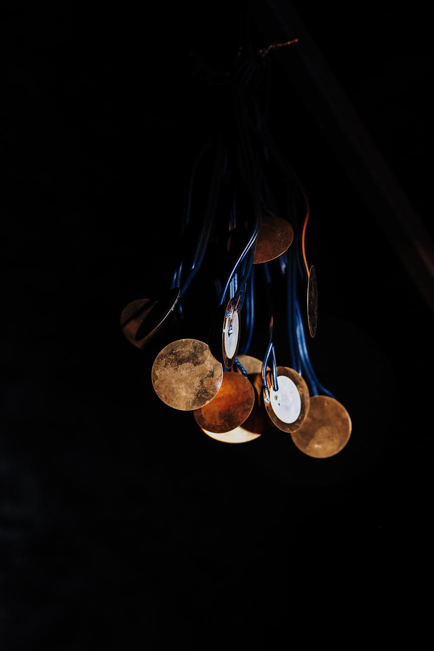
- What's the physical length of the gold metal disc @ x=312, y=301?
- Roughly 2.4 centimetres at its longest.
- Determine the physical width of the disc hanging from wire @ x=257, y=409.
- Close to 2.3 centimetres.
